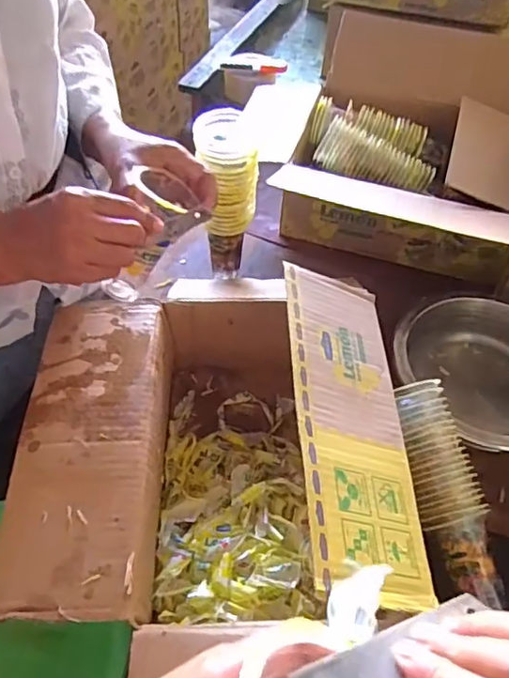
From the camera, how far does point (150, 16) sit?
67.12 inches

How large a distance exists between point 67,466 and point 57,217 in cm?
22.2

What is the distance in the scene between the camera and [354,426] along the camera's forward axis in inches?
20.35

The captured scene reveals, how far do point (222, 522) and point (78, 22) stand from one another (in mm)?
581

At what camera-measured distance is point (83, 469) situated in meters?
0.513

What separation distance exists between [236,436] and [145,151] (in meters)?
0.323

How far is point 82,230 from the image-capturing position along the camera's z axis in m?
0.443

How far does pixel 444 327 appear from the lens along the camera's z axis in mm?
744

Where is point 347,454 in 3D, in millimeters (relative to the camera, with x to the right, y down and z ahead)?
(80, 98, 494)

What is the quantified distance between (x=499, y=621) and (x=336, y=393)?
1.036 ft

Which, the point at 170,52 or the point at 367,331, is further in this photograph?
the point at 170,52

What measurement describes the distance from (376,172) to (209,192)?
38.8 cm

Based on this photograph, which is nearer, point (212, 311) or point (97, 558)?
point (97, 558)

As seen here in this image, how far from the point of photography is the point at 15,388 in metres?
0.679

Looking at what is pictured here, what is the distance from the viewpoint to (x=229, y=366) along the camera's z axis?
2.281 feet

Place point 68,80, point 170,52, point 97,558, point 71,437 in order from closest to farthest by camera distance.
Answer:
point 97,558 < point 71,437 < point 68,80 < point 170,52

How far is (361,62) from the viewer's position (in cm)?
97.2

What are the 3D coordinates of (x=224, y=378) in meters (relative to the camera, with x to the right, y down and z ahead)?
(-0.037, 0.050, 0.724)

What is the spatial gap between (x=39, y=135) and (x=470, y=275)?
613 mm

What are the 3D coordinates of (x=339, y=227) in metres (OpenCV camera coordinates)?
(0.127, -0.166, 0.872)

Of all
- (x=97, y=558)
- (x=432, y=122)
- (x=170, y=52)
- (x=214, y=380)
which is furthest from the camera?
(x=170, y=52)

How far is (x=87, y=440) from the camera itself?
52.5 cm

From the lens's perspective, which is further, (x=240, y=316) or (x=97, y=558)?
(x=240, y=316)
